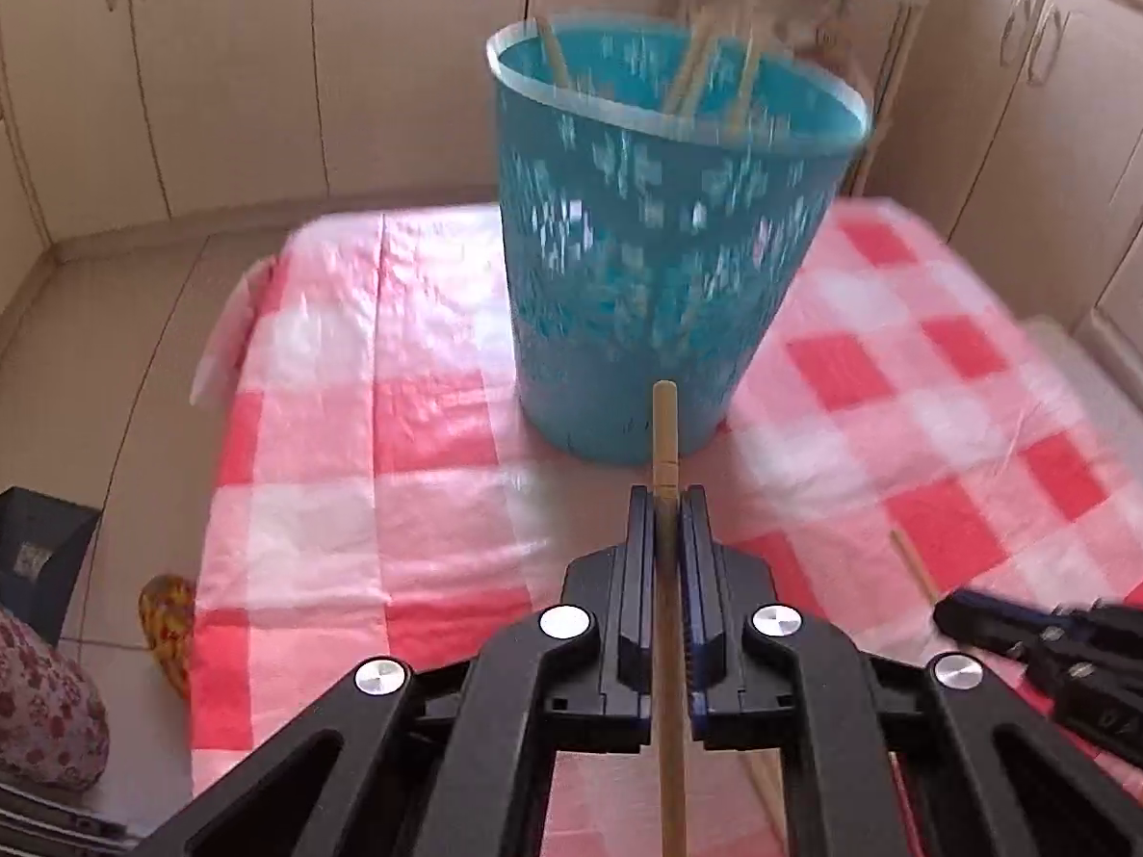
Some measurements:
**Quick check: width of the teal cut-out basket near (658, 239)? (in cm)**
11.0 cm

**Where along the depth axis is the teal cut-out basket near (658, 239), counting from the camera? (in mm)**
171 mm

